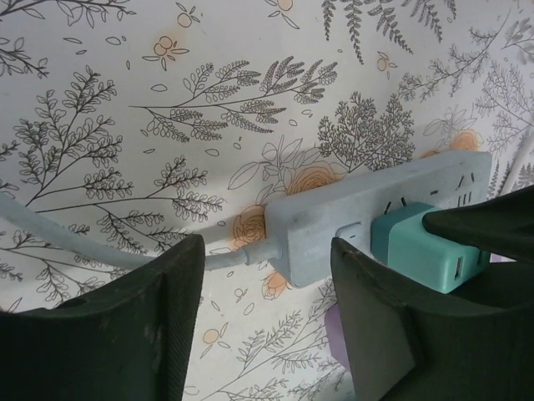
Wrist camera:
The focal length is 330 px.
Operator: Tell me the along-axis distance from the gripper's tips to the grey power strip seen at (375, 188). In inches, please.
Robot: 1.6
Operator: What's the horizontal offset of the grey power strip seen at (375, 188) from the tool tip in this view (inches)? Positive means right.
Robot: 2.4
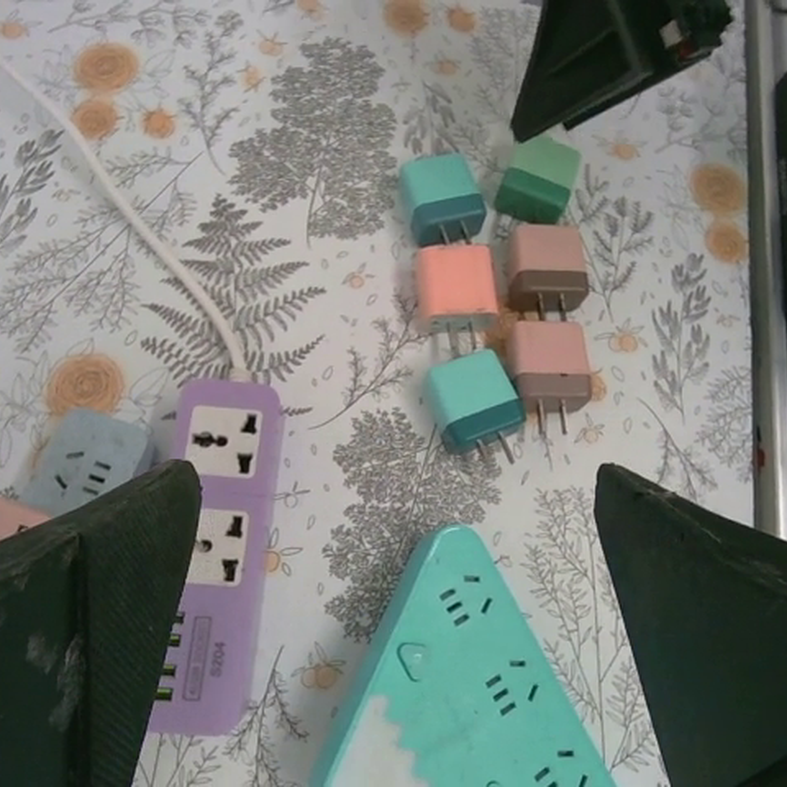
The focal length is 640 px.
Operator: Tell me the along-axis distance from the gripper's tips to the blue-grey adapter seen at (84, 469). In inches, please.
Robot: 3.3
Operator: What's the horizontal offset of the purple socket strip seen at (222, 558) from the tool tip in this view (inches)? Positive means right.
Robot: -3.1
